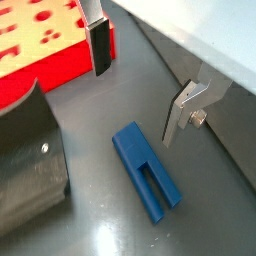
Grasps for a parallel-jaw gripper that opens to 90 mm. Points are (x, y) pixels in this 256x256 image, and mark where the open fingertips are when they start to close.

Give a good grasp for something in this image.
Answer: [[122, 185], [161, 154]]

